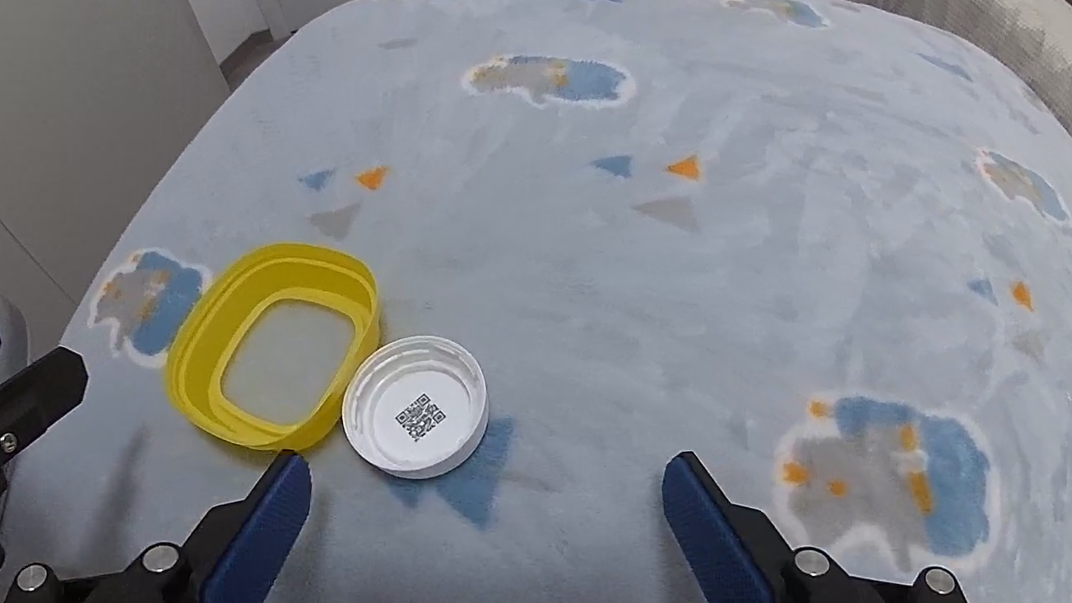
Operator: Does the width of the white round cap at pixel (416, 406) exceed 2 cm? True or false?
Robot: True.
Operator: Please compute the straight-line distance between the yellow square lid at pixel (275, 359) and the white round cap at pixel (416, 406). (in cm) Round it. Leave out the unit.
Robot: 6
Operator: Work out which of the yellow square lid at pixel (275, 359) and the white round cap at pixel (416, 406) is closer to the camera.
Robot: white round cap
